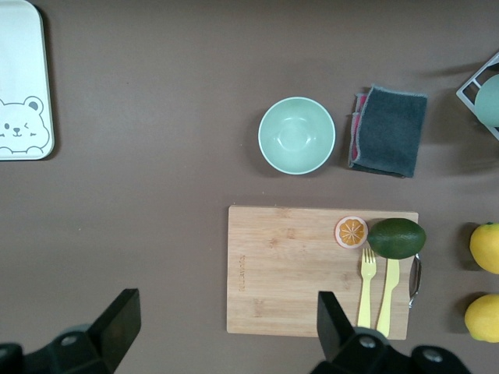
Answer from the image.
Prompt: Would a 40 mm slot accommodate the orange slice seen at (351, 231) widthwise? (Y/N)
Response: N

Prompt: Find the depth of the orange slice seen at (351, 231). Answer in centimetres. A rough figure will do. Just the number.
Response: 52

